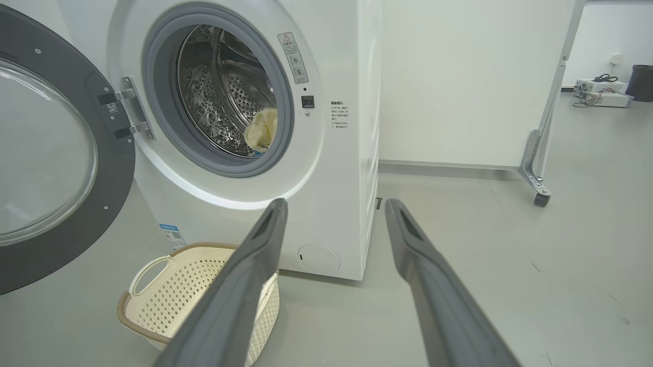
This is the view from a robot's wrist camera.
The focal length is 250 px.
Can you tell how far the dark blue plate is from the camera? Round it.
No dark blue plate in view, so I can't say.
Pixel (484, 272) nearer to the lens than pixel (574, 181)?
yes
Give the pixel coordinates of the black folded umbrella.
I'd need a view that shows the black folded umbrella, and this one doesn't.
Can the camera see the wheeled frame leg right now?
yes
